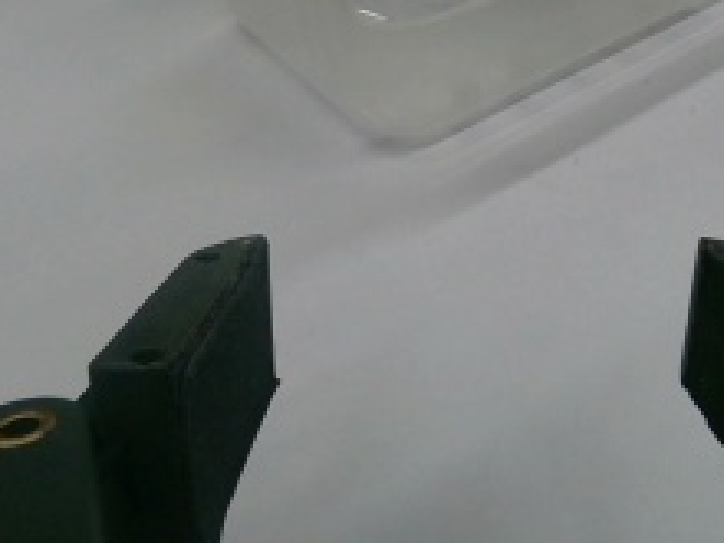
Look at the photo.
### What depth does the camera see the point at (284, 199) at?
approx. 0.229 m

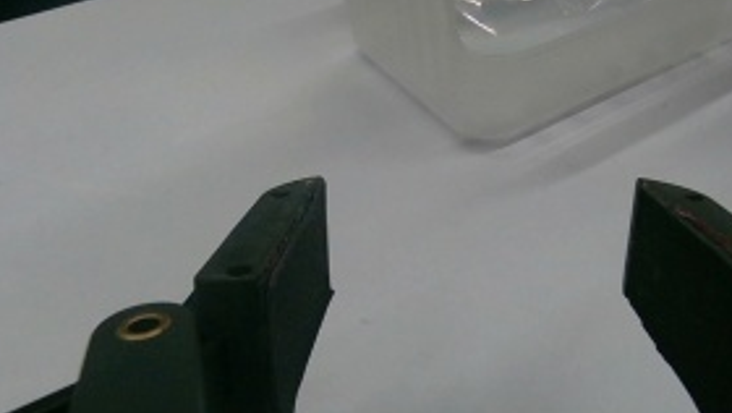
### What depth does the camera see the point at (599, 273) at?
approx. 0.201 m

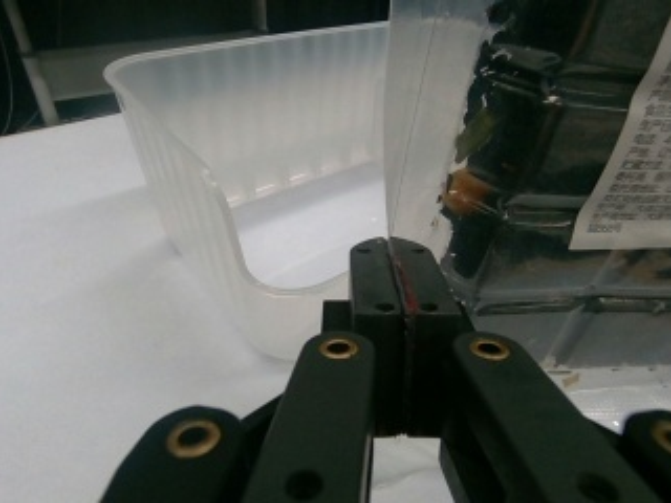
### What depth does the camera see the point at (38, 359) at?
approx. 0.185 m

